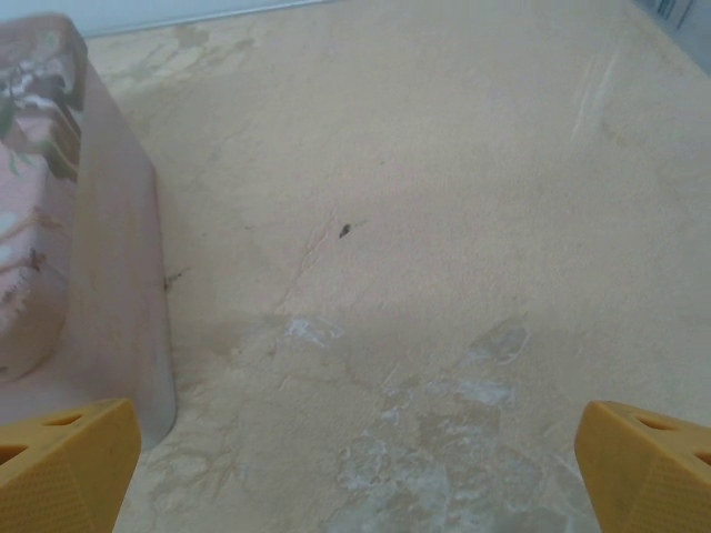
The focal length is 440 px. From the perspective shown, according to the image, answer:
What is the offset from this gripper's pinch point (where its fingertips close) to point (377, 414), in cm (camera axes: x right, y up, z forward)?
(0.8, -2.1, 6.6)

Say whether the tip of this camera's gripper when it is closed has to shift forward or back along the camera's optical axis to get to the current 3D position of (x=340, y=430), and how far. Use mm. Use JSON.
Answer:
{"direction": "forward", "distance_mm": 64}

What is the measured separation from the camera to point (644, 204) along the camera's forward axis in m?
0.204

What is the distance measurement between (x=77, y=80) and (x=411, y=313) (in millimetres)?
161

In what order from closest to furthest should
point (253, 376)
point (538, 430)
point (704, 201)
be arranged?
point (538, 430), point (253, 376), point (704, 201)

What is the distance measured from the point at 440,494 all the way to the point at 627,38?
0.307m

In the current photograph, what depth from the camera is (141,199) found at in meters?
0.208

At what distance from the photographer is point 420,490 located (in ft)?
0.472

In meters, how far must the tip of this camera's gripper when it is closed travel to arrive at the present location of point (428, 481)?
0.069

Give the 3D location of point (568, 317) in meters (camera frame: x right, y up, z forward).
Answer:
(0.086, -0.021, 0.174)

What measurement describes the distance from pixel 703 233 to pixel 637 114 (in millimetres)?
86

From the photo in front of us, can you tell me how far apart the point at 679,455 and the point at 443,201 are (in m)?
0.162

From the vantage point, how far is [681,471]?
2.59 inches

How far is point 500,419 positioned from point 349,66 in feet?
0.810

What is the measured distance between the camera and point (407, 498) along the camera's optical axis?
14.3 centimetres

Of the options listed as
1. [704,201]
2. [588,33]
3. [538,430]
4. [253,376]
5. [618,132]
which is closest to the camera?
[538,430]

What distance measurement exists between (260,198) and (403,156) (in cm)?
8.1

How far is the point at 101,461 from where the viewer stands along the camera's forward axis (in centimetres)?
8.4

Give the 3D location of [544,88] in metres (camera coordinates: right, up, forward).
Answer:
(0.117, 0.107, 0.264)

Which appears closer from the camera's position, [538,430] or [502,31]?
[538,430]

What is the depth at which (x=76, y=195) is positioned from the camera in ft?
0.441

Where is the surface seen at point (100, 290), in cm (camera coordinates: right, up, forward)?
(-7.7, -0.8, 13.3)

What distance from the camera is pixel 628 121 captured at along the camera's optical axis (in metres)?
0.239

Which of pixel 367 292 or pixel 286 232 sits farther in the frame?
pixel 286 232

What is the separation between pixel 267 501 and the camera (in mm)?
146

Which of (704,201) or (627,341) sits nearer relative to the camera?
(627,341)

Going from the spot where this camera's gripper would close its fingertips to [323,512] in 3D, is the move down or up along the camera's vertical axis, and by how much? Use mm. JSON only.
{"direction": "down", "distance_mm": 48}
